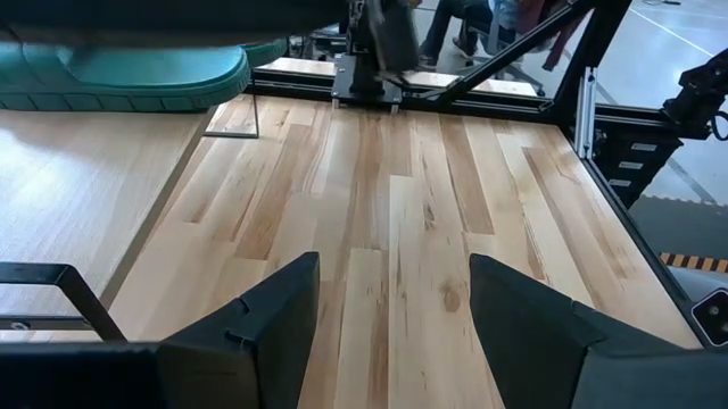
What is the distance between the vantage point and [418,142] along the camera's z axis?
619 mm

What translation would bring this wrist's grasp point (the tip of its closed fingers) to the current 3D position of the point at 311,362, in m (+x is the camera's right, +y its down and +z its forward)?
(-0.060, 0.120, 0.219)

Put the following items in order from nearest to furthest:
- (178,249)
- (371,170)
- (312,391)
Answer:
(312,391)
(178,249)
(371,170)

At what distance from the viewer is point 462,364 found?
0.339 metres

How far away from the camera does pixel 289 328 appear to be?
0.248 ft

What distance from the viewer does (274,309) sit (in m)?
0.069

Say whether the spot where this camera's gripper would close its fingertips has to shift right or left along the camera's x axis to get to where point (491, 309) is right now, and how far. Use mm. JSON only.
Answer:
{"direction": "right", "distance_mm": 20}

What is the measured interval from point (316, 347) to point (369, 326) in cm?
5.4

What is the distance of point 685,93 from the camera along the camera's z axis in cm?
68.9

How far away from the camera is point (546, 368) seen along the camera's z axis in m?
0.068

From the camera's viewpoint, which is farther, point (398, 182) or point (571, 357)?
point (398, 182)

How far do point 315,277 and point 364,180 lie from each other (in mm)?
436

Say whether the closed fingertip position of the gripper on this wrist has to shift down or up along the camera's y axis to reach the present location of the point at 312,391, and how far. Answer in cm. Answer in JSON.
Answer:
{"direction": "down", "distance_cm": 13.7}

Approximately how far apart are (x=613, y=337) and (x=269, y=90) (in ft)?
2.348

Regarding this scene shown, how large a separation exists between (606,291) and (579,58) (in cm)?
41.9

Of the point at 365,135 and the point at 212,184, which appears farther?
the point at 365,135

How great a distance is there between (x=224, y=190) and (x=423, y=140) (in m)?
0.328

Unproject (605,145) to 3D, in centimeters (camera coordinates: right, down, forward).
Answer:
(47.3, -12.2, 72.2)

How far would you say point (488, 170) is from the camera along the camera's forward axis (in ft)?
1.881

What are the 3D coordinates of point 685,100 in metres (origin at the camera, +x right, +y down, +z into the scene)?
(0.604, -0.203, 0.690)

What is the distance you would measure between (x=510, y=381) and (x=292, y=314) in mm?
51

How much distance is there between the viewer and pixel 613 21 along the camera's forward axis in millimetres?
578

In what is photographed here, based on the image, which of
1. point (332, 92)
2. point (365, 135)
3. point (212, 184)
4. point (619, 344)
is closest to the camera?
point (619, 344)

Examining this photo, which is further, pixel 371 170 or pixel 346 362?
pixel 371 170

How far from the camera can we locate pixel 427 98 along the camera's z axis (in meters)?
0.693

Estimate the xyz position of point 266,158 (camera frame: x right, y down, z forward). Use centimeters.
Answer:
(-14.9, -7.4, 55.0)

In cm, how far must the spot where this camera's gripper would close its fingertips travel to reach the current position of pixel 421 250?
33.5
